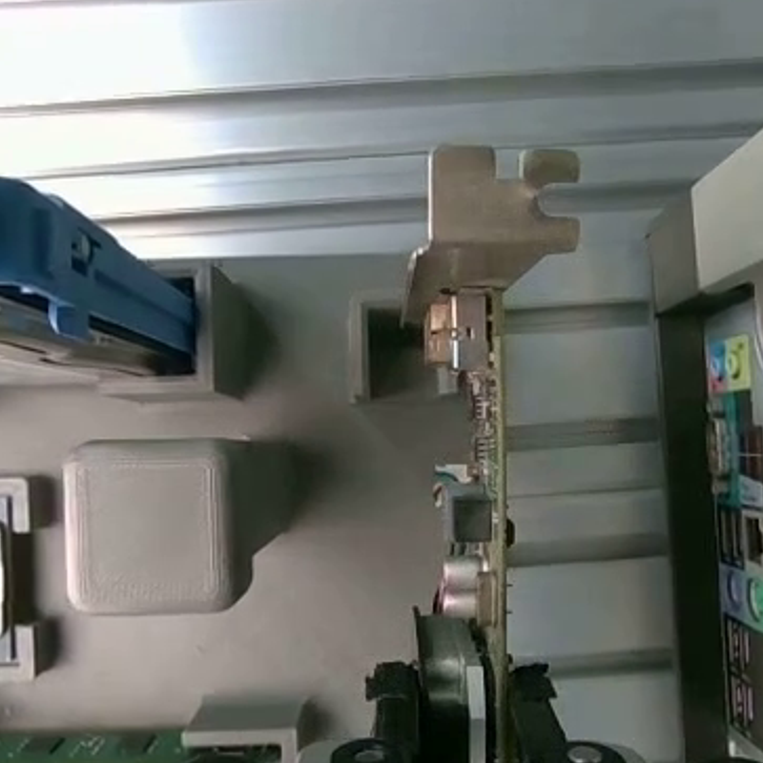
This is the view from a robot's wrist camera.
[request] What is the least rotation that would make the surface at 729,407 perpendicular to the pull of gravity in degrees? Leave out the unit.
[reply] 87
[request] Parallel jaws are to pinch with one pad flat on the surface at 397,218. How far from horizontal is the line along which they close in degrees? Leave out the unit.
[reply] 90
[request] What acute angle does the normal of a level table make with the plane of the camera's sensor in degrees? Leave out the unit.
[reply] 84
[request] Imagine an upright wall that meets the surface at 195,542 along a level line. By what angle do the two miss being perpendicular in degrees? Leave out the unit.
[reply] 2
